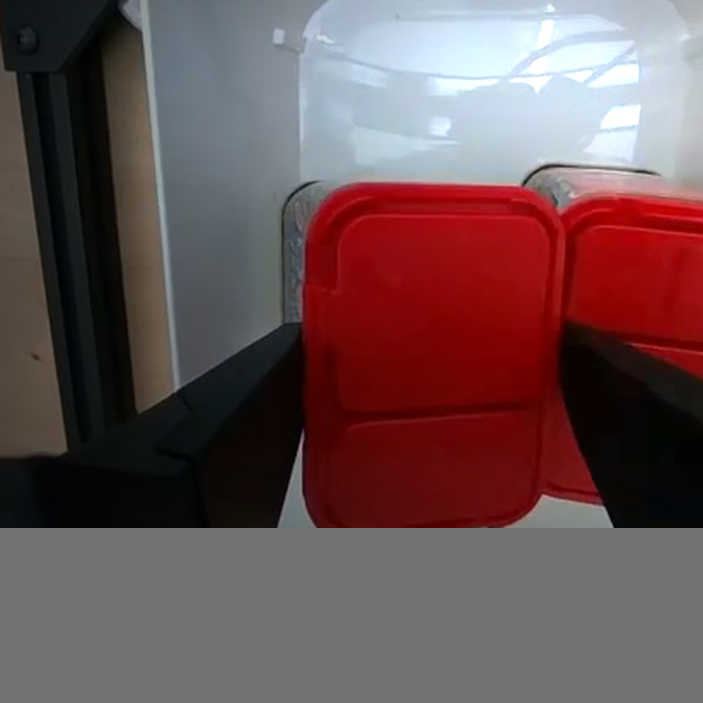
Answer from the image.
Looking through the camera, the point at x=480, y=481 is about 10 cm away.
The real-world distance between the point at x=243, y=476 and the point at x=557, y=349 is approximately 6 cm.
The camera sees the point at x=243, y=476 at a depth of 7 cm.
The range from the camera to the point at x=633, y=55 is 17 cm.
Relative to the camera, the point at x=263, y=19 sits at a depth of 18 cm.
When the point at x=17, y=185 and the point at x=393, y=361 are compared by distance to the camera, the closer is the point at x=393, y=361.
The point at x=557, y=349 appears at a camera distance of 10 cm.
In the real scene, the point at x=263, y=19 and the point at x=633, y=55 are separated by 12 cm, point to point.
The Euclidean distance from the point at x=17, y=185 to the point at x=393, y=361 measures 20 cm.
